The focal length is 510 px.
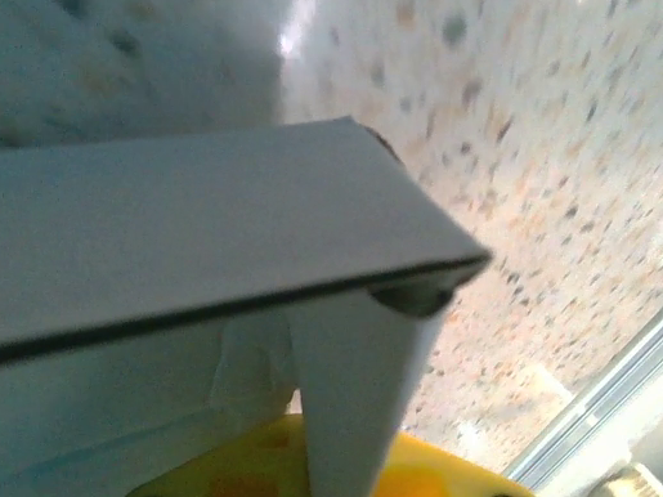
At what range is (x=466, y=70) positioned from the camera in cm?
7.0

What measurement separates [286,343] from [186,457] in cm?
2.9

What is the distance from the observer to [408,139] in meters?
0.07

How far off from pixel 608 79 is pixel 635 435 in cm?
28.0

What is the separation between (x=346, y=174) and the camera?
5.1cm

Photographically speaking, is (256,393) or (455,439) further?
(455,439)

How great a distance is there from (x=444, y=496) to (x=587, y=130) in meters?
0.07

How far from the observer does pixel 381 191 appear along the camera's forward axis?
0.05 metres

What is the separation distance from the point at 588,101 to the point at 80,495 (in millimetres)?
108

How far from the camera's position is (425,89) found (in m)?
0.07

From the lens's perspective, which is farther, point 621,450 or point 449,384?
point 621,450

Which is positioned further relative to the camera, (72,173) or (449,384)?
(449,384)

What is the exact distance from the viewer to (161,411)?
78 millimetres

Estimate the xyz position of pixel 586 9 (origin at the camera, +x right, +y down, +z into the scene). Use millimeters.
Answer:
(37, -35, 74)

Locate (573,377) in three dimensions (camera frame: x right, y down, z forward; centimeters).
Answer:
(8.4, 4.5, 17.6)

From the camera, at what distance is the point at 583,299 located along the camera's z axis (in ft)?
0.45

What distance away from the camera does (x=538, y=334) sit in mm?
138

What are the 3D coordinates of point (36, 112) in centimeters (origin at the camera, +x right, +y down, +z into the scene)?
(-2.8, -1.3, 4.7)

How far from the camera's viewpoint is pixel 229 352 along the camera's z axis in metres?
0.08

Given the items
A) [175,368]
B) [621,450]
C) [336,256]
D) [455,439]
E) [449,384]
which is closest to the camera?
[336,256]

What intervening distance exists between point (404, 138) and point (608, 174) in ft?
0.19

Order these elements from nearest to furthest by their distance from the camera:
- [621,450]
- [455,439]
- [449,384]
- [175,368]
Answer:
[175,368], [449,384], [455,439], [621,450]

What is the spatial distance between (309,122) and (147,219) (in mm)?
23
